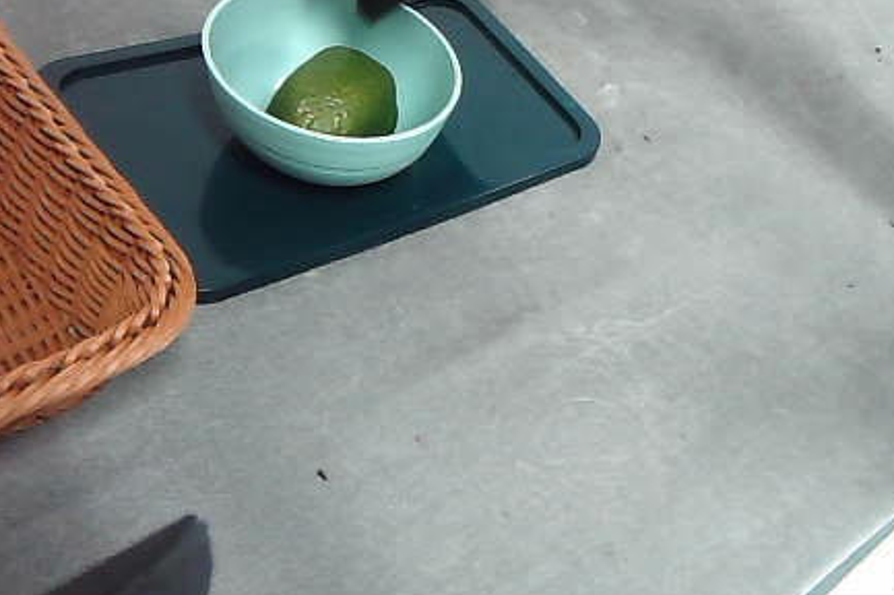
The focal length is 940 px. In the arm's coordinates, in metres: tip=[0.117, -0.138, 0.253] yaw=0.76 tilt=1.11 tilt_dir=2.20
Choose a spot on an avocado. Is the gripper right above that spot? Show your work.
Avocado: at (337, 89)
Spot straight below the gripper: below the picture
Error right in the picture: about -0.066 m
Error up in the picture: about 0.327 m
Picture right, in the arm's axes = (cos(yaw), sin(yaw)) = (cos(0.76), sin(0.76)) = (0.725, 0.689)
Picture up, in the arm's axes = (-sin(yaw), cos(yaw)) = (-0.689, 0.725)
Move = error right * picture right + error up * picture up = -0.066 * (0.725, 0.689) + 0.327 * (-0.689, 0.725) = (-0.273, 0.192) m
Goal = tip + move = (0.117, -0.138) + (-0.273, 0.192) = (-0.156, 0.054) m
Distance to move = sqrt((-0.273)^2 + 0.192^2) = 0.334 m
Lined up (within 0.02 m)? 0.334 >= 0.02, so no
